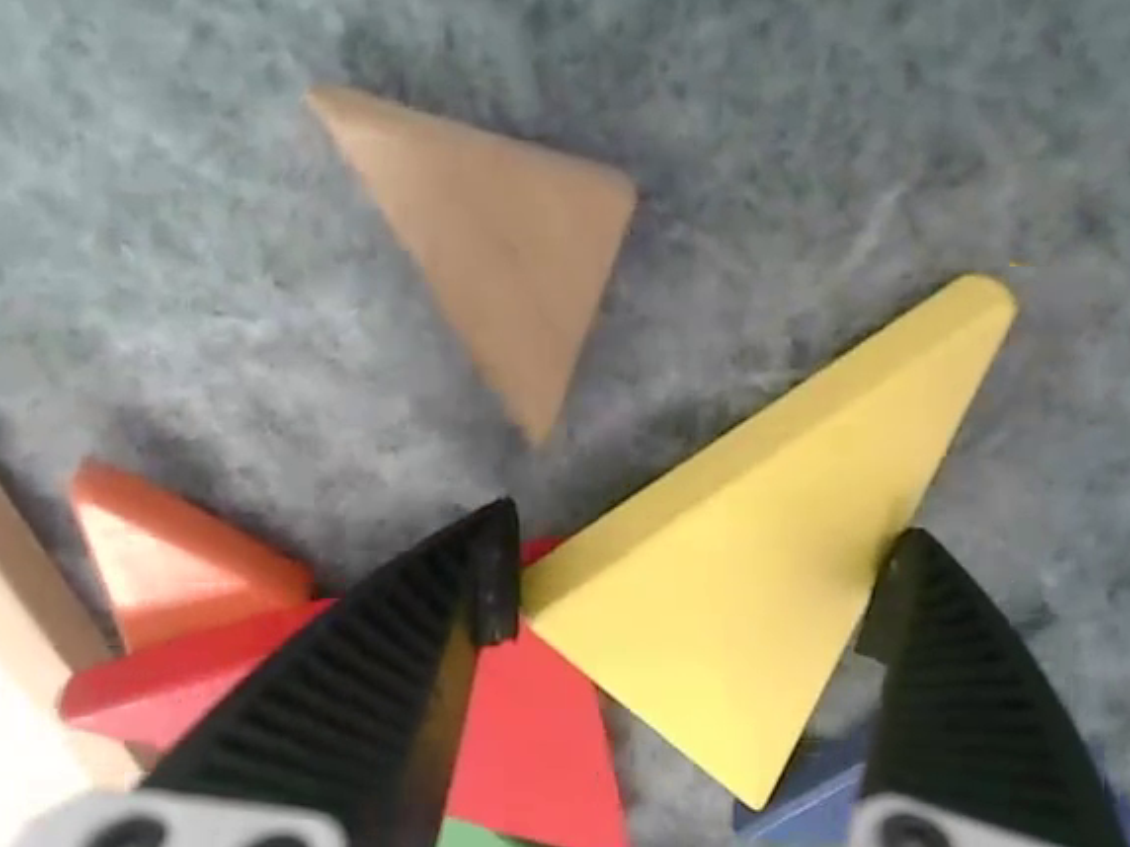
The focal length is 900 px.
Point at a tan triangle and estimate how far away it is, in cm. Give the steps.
Pixel: (488, 235)
Opposite edges: (422, 267), (590, 160)
Size in the image = sqrt((590 - 422)^2 + (267 - 160)^2) = 199 px
Real size: about 2.2 cm
Distance = focal length * real size / size in the image = 900 * 2.2 / 199 = 9.9 cm
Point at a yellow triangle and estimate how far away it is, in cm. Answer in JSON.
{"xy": [787, 510], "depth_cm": 10.7}
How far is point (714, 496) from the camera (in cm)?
10.5
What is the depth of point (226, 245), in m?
0.11
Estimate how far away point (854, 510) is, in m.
0.11
